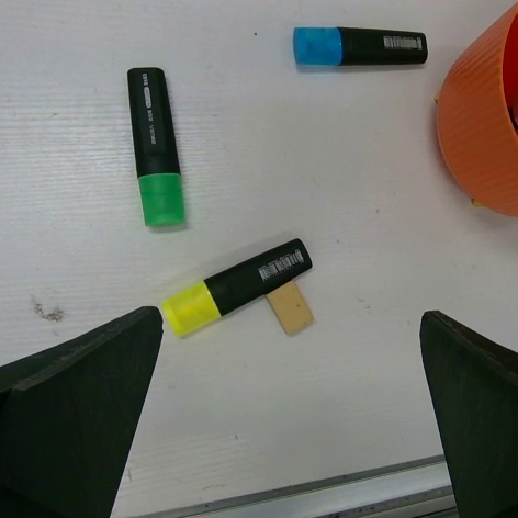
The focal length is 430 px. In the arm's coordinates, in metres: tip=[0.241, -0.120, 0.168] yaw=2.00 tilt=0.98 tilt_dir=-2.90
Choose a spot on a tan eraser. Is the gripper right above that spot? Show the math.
Tan eraser: at (292, 311)
Going straight down, the gripper lands at: (239, 307)
Error right in the image ≈ 0.036 m
Error up in the image ≈ -0.002 m
Image right, in the arm's axes = (cos(yaw), sin(yaw)) = (cos(2.00), sin(2.00)) = (-0.416, 0.909)
Image up, in the arm's axes = (-sin(yaw), cos(yaw)) = (-0.909, -0.416)
Move = error right × image right + error up × image up = 0.036 × (-0.416, 0.909) + (-0.002) × (-0.909, -0.416) = (-0.013, 0.034) m
Goal = tip + move = (0.241, -0.120) + (-0.013, 0.034) = (0.228, -0.086) m
Length of the move = √((-0.013)² + 0.034²) = 0.036 m
Lined up (within 0.02 m)? 0.036 ≥ 0.02, so no
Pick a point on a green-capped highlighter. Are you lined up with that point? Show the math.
Green-capped highlighter: at (150, 112)
Going straight down, the gripper lands at: (239, 307)
Error right in the image ≈ -0.060 m
Error up in the image ≈ 0.126 m
Image right, in the arm's axes = (cos(yaw), sin(yaw)) = (cos(2.00), sin(2.00)) = (-0.416, 0.909)
Image up, in the arm's axes = (-sin(yaw), cos(yaw)) = (-0.909, -0.416)
Move = error right × image right + error up × image up = -0.060 × (-0.416, 0.909) + 0.126 × (-0.909, -0.416) = (-0.090, -0.107) m
Goal = tip + move = (0.241, -0.120) + (-0.090, -0.107) = (0.151, -0.227) m
Length of the move = √((-0.090)² + (-0.107)²) = 0.140 m
Lined up (within 0.02 m)? 0.140 ≥ 0.02, so no
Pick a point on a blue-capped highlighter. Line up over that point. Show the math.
Blue-capped highlighter: at (319, 46)
Going straight down, the gripper lands at: (239, 307)
Error right in the image ≈ 0.053 m
Error up in the image ≈ 0.185 m
Image right, in the arm's axes = (cos(yaw), sin(yaw)) = (cos(2.00), sin(2.00)) = (-0.416, 0.909)
Image up, in the arm's axes = (-sin(yaw), cos(yaw)) = (-0.909, -0.416)
Move = error right × image right + error up × image up = 0.053 × (-0.416, 0.909) + 0.185 × (-0.909, -0.416) = (-0.190, -0.029) m
Goal = tip + move = (0.241, -0.120) + (-0.190, -0.029) = (0.051, -0.149) m
Length of the move = √((-0.190)² + (-0.029)²) = 0.192 m
Lined up to begin with (within 0.02 m)? 0.192 ≥ 0.02, so no
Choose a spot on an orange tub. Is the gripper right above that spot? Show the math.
Orange tub: at (509, 168)
Going straight down, the gripper lands at: (239, 307)
Error right in the image ≈ 0.156 m
Error up in the image ≈ 0.087 m
Image right, in the arm's axes = (cos(yaw), sin(yaw)) = (cos(2.00), sin(2.00)) = (-0.416, 0.909)
Image up, in the arm's axes = (-sin(yaw), cos(yaw)) = (-0.909, -0.416)
Move = error right × image right + error up × image up = 0.156 × (-0.416, 0.909) + 0.087 × (-0.909, -0.416) = (-0.144, 0.106) m
Goal = tip + move = (0.241, -0.120) + (-0.144, 0.106) = (0.097, -0.014) m
Length of the move = √((-0.144)² + 0.106²) = 0.179 m
Lined up (within 0.02 m)? 0.179 ≥ 0.02, so no
